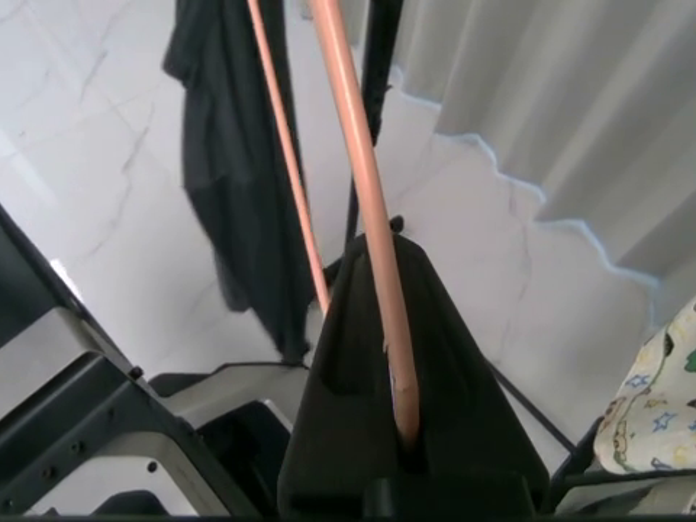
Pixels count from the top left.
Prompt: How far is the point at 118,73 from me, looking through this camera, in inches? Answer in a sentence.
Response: The point at 118,73 appears at a camera distance of 60.7in.

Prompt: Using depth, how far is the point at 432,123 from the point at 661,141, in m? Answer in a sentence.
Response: Measured point to point, the point at 432,123 and the point at 661,141 are 0.688m apart.

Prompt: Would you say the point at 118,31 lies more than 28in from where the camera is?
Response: Yep.

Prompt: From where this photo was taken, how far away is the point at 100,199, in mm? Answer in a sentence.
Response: From the lens, the point at 100,199 is about 1312mm away.

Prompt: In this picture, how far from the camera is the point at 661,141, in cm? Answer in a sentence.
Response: From where the picture was taken, the point at 661,141 is about 104.5cm away.

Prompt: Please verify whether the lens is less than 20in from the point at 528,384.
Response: Nope.

